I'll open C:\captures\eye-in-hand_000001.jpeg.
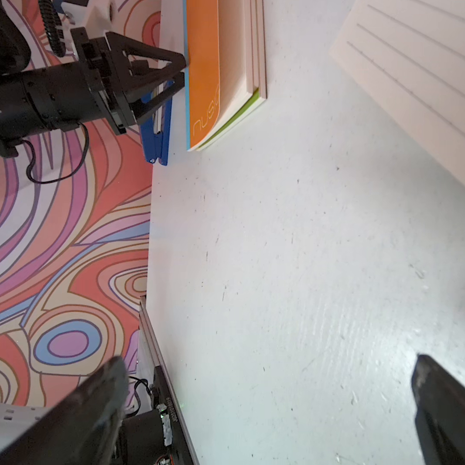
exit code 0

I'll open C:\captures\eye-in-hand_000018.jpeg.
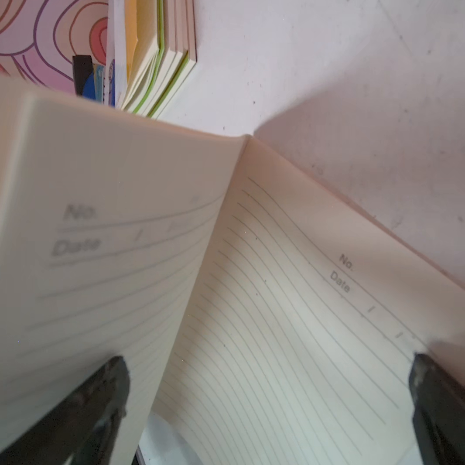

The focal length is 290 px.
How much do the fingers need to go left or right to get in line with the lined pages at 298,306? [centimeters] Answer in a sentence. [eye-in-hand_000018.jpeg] It's 1.1 cm to the right.
